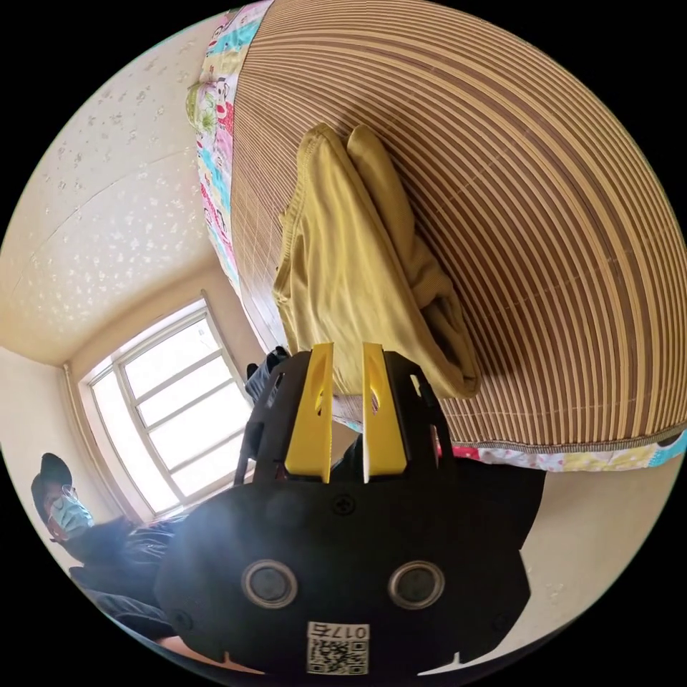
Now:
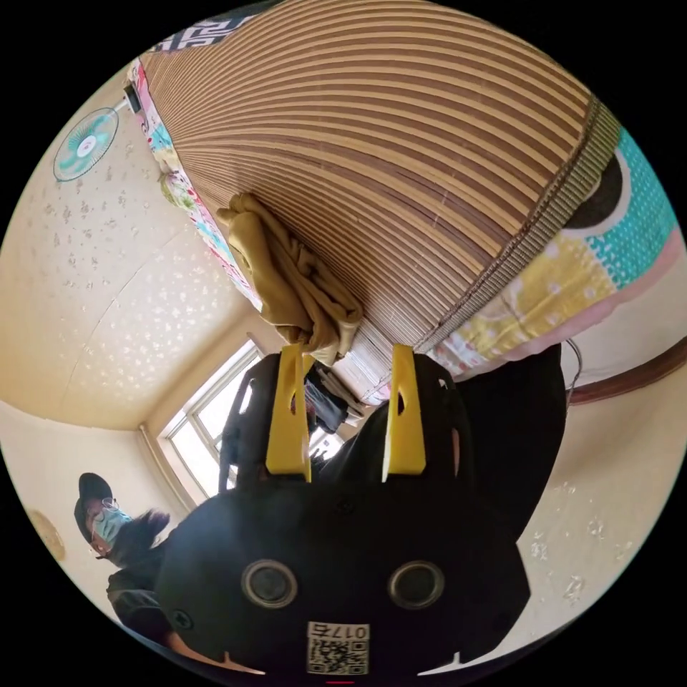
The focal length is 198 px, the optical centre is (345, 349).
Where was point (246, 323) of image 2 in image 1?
[204, 278]
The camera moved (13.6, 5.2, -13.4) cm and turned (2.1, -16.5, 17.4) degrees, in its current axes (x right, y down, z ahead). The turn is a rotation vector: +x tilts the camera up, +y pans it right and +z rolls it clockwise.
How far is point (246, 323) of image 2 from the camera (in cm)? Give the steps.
Same point in image 1: (204, 278)
Lens distortion: too large to triangulate
Depth by eye ≈ 248.7 cm
